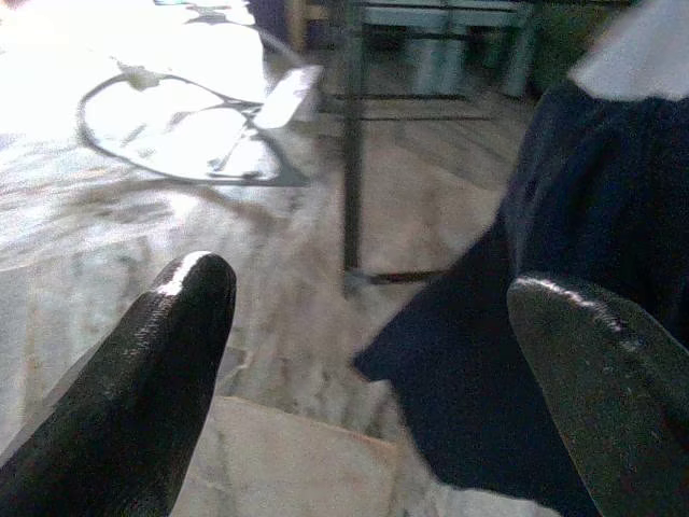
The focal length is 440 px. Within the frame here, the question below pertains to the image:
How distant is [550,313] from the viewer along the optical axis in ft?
0.284

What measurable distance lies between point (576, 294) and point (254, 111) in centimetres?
144.6

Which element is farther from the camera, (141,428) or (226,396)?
(226,396)

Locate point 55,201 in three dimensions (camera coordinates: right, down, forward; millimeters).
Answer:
(-728, -141, 1077)

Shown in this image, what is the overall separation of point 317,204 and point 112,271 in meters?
0.501

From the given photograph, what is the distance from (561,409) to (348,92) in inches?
29.78

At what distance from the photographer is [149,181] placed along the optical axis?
1155mm

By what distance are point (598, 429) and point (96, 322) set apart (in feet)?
3.196

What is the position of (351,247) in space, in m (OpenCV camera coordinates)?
(0.001, -0.023, 0.882)

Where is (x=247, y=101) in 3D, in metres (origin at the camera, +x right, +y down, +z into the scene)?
(-0.338, -0.510, 1.425)

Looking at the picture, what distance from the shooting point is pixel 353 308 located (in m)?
0.938

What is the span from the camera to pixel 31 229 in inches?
39.94

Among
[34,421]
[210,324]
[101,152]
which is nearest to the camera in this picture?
[34,421]

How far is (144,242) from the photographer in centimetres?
101.1

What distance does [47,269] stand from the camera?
0.945 meters

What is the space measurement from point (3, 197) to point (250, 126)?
636mm

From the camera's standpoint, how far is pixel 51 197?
1.088m

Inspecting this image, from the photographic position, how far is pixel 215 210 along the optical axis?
1100mm

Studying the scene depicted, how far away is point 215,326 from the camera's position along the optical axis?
0.088 meters

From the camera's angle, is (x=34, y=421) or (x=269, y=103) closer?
(x=34, y=421)

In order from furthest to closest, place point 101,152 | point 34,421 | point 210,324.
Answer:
1. point 101,152
2. point 210,324
3. point 34,421

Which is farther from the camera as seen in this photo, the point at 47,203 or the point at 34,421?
the point at 47,203

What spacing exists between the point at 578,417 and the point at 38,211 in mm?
1267
